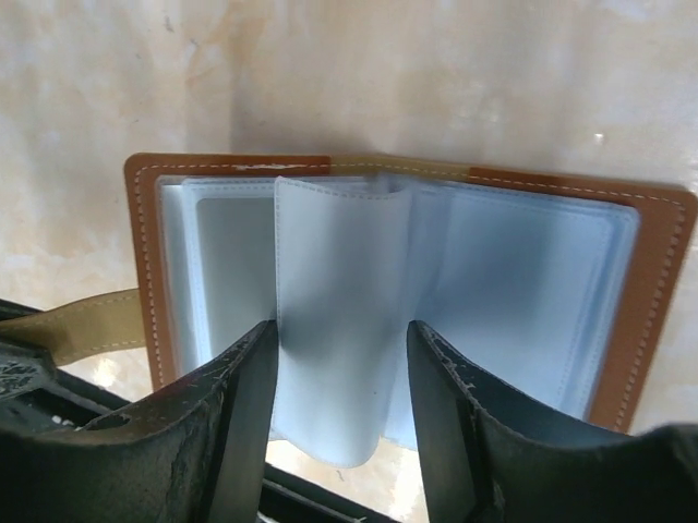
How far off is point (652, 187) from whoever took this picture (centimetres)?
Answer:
12.0 cm or so.
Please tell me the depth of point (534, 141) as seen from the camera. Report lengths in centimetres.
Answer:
Around 12.8 cm.
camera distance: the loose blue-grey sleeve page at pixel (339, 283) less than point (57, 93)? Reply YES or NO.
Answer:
YES
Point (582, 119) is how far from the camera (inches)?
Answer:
4.8 in or so.
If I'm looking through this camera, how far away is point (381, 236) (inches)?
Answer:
Point (381, 236) sits about 5.1 in away.
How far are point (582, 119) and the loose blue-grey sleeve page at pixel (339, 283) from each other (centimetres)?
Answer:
Just about 7.8 cm.
